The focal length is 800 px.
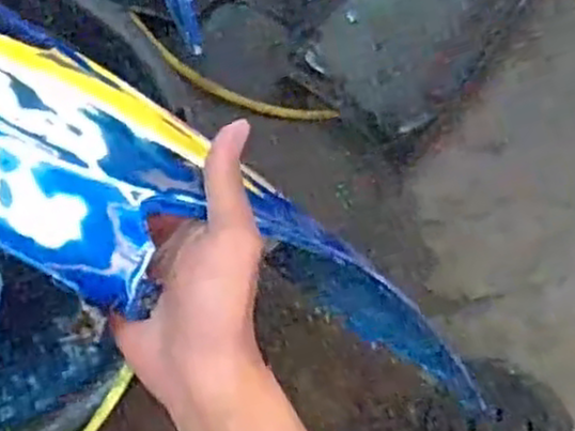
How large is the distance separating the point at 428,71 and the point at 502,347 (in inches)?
9.57

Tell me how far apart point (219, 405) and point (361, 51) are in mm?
441

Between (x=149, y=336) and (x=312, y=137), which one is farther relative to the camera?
(x=312, y=137)

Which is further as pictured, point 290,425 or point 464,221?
point 464,221

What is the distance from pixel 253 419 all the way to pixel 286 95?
423mm

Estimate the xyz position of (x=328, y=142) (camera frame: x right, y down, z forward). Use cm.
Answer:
(3.5, -6.7, 74.7)

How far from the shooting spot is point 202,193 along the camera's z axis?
0.391 m

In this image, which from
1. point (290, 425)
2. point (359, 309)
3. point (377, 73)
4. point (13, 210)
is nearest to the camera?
point (13, 210)

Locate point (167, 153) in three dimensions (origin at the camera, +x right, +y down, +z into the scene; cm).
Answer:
(-6.0, -3.1, 39.5)

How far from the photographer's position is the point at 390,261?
745mm

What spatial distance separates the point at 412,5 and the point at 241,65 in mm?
158

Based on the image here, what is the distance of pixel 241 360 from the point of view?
0.379m

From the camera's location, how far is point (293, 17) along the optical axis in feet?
2.438

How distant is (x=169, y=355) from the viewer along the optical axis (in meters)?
0.378

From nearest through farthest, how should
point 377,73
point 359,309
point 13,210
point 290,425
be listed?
point 13,210 < point 290,425 < point 359,309 < point 377,73

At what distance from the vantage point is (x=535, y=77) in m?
0.771

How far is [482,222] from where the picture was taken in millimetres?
750

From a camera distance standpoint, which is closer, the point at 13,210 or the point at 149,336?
the point at 13,210

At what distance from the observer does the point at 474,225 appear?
74.6cm

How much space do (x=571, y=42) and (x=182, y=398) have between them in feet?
1.823

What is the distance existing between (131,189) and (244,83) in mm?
398

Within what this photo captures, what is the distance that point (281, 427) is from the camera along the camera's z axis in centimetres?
38.2

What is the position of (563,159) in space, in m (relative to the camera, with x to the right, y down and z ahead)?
(0.242, -0.052, 0.779)
